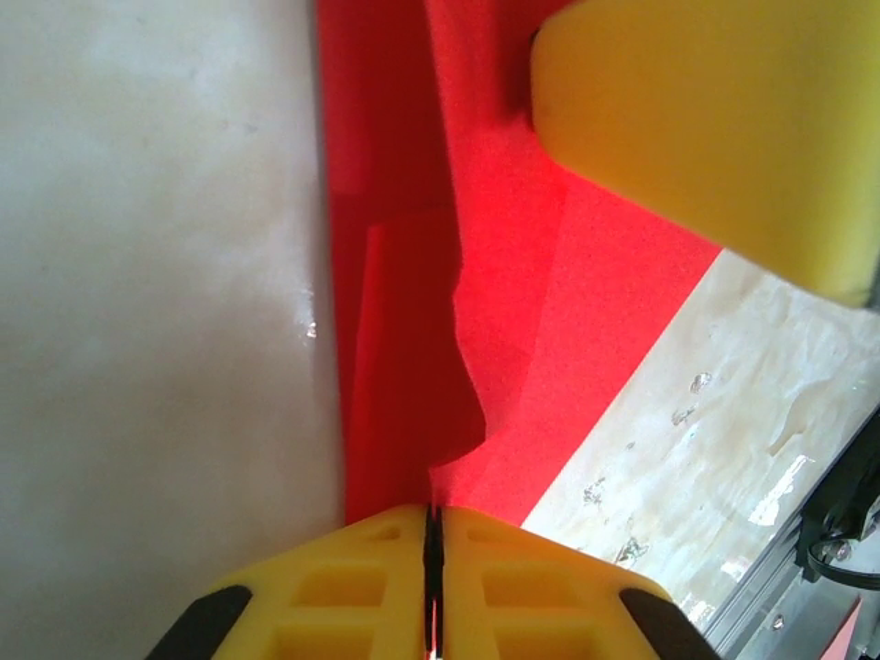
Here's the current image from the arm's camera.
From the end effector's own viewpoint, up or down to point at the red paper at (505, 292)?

up

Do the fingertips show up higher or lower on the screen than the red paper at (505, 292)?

lower

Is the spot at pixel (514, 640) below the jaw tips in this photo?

yes

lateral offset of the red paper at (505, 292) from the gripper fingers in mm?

right: 12 mm

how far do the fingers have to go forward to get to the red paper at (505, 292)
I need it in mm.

17 mm

